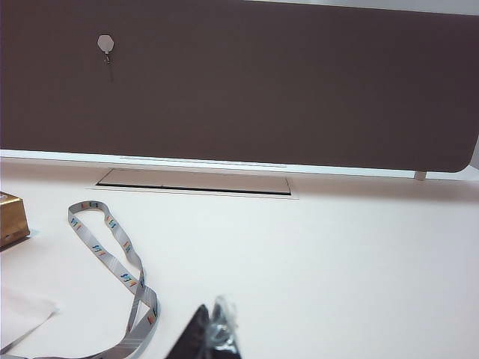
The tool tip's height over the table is 19cm.
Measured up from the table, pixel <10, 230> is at 2cm.
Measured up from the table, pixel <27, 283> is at 0cm.
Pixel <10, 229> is 2cm above the table.
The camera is 26cm above the table.
